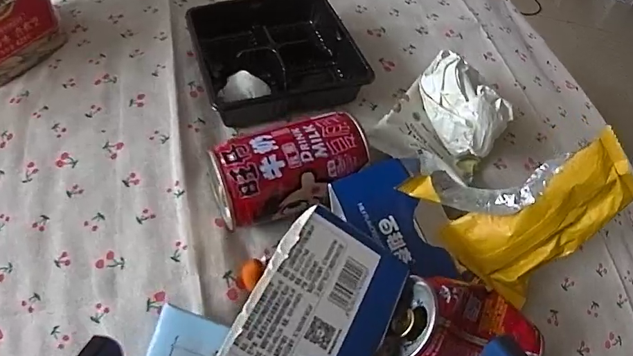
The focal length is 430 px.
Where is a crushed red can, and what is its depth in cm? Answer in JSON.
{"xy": [270, 174], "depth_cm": 22.0}
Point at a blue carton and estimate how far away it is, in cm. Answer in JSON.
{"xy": [297, 353], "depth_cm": 16.4}
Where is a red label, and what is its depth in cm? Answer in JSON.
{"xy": [8, 12], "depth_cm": 24.6}
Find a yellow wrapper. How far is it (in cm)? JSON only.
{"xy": [597, 184], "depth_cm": 20.3}
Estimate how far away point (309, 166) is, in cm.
22.6
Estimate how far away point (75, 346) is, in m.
0.209
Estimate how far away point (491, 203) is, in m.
0.231
